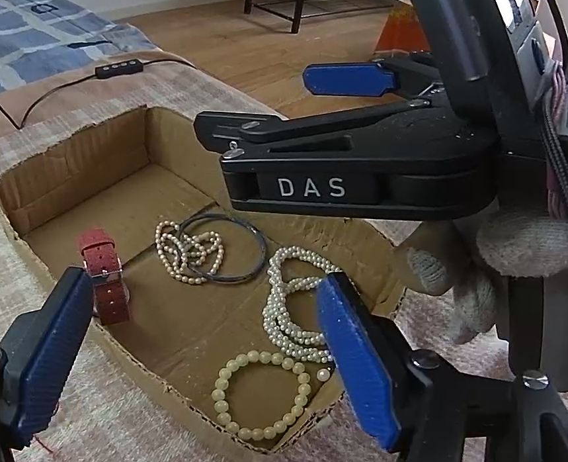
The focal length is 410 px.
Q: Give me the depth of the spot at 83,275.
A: 10.6 cm
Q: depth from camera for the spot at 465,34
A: 8.5 cm
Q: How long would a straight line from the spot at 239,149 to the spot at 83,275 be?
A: 6.3 cm
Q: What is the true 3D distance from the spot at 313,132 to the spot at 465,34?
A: 5.9 cm
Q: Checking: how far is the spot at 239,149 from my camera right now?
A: 12.9 cm
